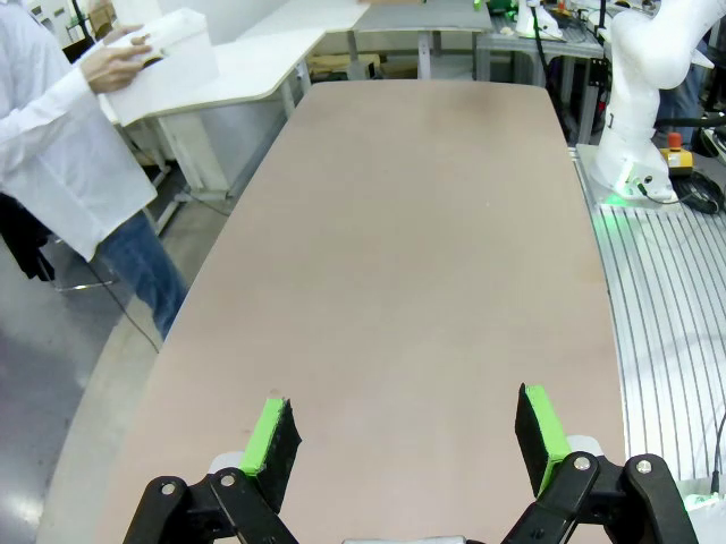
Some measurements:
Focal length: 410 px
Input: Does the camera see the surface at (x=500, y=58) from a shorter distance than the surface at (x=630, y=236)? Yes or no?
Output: No.
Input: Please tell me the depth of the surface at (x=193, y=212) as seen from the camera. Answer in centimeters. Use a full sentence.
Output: The depth of the surface at (x=193, y=212) is 219.0 centimeters.
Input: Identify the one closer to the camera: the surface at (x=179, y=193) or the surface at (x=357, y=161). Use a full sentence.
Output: Of the surface at (x=179, y=193) and the surface at (x=357, y=161), nearest the camera position is the surface at (x=357, y=161).
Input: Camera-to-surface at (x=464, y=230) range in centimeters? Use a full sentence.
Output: The depth of the surface at (x=464, y=230) is 59.9 centimeters.
